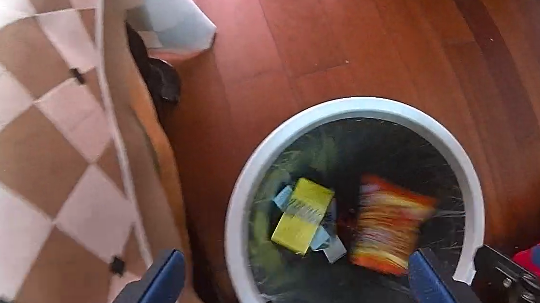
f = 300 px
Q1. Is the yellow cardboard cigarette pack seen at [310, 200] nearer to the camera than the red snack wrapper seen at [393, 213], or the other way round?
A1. the red snack wrapper

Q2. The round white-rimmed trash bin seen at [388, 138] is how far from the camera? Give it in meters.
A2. 0.310 m

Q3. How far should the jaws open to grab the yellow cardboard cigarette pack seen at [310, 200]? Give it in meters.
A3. 0.052 m

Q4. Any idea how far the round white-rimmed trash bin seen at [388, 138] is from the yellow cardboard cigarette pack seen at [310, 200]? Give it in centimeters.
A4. 16.1 cm

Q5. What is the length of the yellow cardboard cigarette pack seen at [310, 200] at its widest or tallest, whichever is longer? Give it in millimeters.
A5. 102 mm

